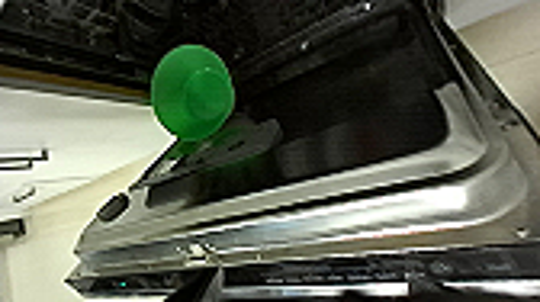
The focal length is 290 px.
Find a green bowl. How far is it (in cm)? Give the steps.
Location: (194, 91)
Opposite edges: (192, 46), (192, 139)
Size in the image = 139 − 46 = 93 px
Real size ≈ 15.0 cm
Depth = focal length × real size ÷ size in the image = 290 × 15.0 ÷ 93 = 46.8 cm
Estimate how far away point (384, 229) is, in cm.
20.5
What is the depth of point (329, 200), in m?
0.223
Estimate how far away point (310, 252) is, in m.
0.231
